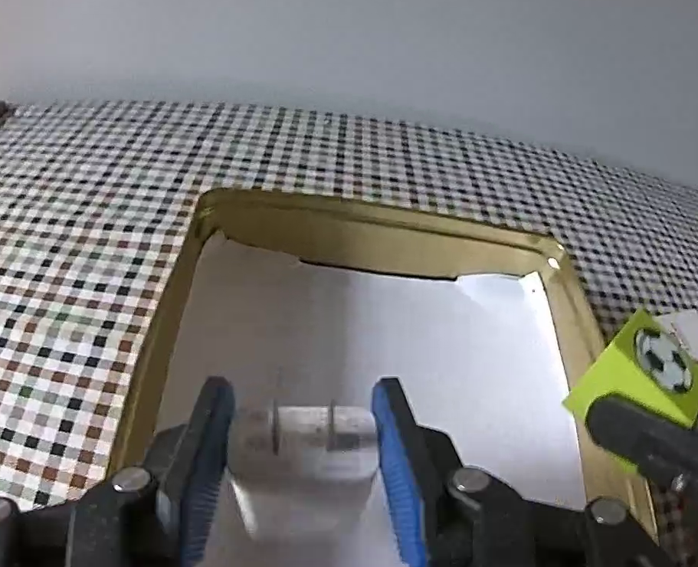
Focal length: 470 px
Is it the case that pixel (686, 153) is closer to the camera than pixel (200, 111)?
a: Yes
b: No
-> b
How far into the scene is pixel (564, 314), counting from the camera?
a: 0.11 m
b: 0.22 m
c: 0.47 m
-> b
How far away from the viewer does pixel (131, 294) sit?
a: 0.49 m
b: 0.11 m
c: 1.06 m
d: 0.23 m
-> d
Give me the direct distance from pixel (564, 314) to pixel (131, 294).
a: 0.23 m
b: 0.13 m
-> a
please estimate depth for pixel (662, 11)
a: 0.23 m
b: 0.34 m
c: 0.49 m
d: 0.71 m
-> b
0.1 m — is pixel (0, 135) closer than that to the camera?
a: No
b: Yes
-> a
How far into the scene is pixel (476, 253), counting from the camera?
a: 0.24 m
b: 0.11 m
-> a
